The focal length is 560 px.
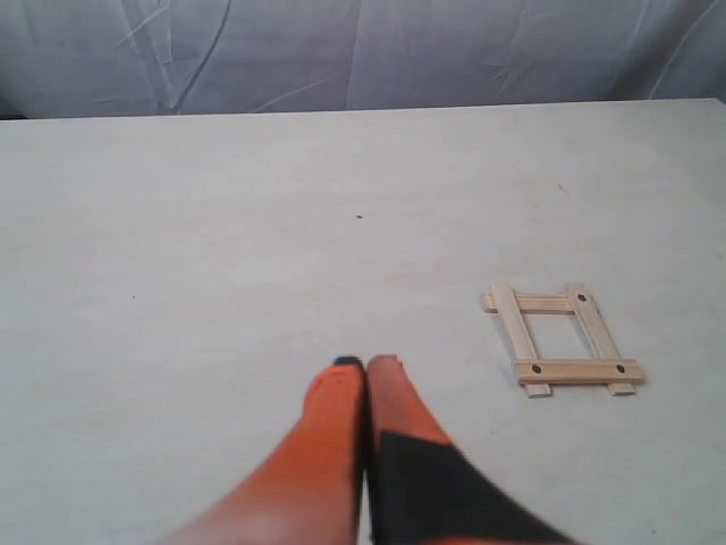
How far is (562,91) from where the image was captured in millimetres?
960

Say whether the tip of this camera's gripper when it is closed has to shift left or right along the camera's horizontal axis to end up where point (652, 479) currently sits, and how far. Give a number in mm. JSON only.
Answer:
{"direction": "right", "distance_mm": 209}

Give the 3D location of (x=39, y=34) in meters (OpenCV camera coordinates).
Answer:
(-0.384, -0.253, 0.672)

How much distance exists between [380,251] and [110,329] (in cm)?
24.2

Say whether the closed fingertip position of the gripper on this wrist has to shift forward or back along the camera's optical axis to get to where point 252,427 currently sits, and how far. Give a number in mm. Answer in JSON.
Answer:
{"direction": "forward", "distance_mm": 266}

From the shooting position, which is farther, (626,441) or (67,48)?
(67,48)

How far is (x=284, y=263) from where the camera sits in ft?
1.642

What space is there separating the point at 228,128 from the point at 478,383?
0.398 meters

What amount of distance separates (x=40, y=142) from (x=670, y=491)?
2.082 feet

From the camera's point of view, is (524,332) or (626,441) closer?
(626,441)

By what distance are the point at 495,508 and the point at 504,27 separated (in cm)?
86.5

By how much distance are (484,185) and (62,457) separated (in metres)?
0.483

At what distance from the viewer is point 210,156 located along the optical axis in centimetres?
59.9

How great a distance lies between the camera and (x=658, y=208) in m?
0.665

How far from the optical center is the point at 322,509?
0.213 feet

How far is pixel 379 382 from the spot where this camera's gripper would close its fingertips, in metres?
0.020

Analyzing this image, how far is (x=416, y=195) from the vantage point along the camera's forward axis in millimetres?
607

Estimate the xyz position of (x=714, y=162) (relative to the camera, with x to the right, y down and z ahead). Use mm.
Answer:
(482, -115, 771)

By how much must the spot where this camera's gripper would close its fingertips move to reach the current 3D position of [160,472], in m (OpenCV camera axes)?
(-0.128, 0.110, 0.235)

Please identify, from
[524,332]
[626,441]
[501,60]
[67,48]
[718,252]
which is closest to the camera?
[626,441]

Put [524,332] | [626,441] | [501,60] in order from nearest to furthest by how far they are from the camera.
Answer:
[626,441], [524,332], [501,60]

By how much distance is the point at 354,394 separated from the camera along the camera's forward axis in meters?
0.096

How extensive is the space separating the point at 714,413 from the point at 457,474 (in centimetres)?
48.5

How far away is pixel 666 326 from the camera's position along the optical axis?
524 millimetres

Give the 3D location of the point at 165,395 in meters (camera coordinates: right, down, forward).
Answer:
(-0.137, 0.103, 0.392)

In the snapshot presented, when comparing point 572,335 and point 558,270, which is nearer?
point 572,335

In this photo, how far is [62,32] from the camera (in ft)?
2.222
